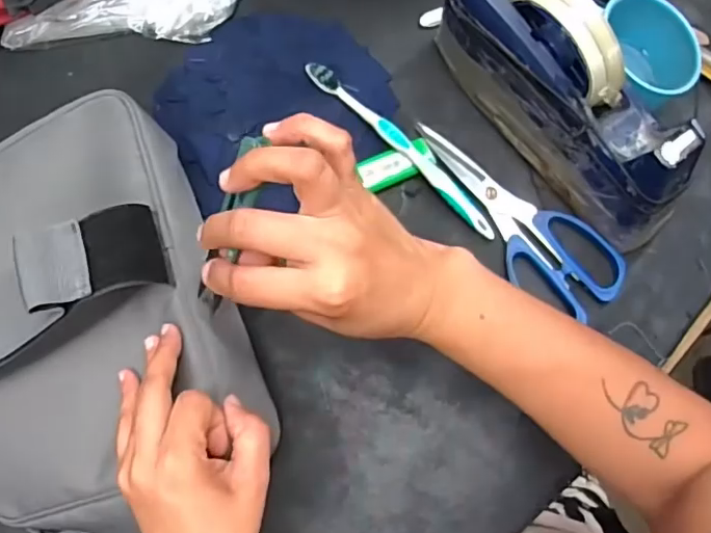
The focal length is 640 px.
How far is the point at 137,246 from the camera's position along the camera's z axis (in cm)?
33.7

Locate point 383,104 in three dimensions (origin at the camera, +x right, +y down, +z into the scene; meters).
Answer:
(0.025, -0.120, 0.468)

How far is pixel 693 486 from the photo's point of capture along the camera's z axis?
0.971ft

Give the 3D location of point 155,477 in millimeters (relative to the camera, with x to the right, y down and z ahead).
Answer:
(-92, 99, 278)

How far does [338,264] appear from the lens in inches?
11.11

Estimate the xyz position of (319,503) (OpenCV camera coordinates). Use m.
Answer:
(-0.020, 0.160, 0.415)

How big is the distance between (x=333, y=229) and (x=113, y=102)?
0.200 m

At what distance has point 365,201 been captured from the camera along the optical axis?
0.307m

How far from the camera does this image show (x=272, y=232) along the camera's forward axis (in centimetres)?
28.2

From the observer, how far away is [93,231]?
0.329 m

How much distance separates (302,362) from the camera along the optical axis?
0.437m

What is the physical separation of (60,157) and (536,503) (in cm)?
39.1

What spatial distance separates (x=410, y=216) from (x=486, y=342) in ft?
0.495

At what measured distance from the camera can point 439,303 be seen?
1.068ft

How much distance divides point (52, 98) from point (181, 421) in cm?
34.8

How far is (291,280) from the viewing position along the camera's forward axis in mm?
284
